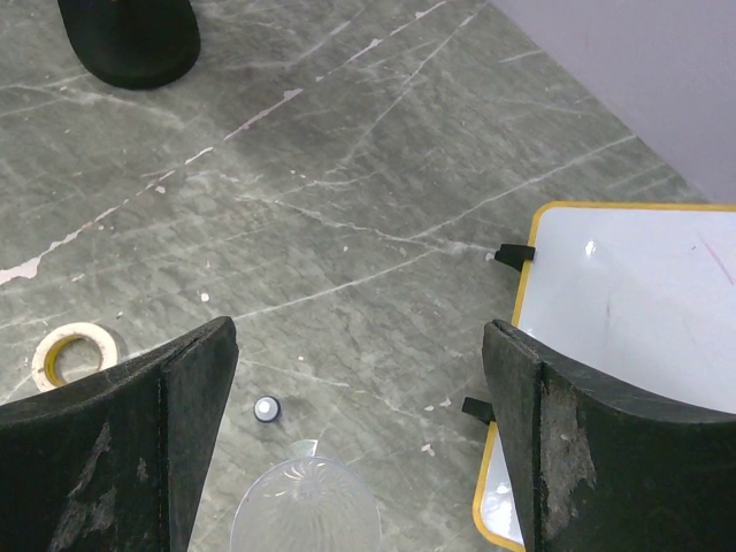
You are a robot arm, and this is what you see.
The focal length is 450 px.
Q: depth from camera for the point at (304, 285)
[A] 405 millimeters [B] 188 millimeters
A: A
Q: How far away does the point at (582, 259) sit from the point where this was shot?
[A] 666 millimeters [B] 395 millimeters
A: B
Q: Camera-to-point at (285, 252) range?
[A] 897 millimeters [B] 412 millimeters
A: B
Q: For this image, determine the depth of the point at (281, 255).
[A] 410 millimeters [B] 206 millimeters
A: A
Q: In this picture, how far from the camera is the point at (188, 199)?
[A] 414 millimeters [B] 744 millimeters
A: A
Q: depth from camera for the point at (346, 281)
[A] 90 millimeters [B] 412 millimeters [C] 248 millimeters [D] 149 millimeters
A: B
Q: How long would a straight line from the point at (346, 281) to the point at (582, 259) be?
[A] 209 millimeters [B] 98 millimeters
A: A
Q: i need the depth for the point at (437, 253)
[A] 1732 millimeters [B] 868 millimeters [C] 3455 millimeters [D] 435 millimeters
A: D
